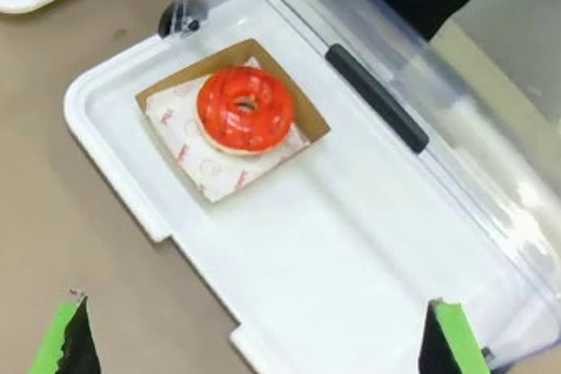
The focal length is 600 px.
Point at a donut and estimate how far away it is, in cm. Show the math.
Location: (242, 103)
Edge pixels: (197, 110), (293, 110)
Apparent size = 293 − 197 = 96 px
Actual size ≈ 9.1 cm
Distance from the camera = focal length × actual size / apparent size = 600 × 9.1 / 96 = 56.9 cm
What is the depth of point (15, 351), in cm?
46.2
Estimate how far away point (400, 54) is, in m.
0.434
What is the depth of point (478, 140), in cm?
40.7
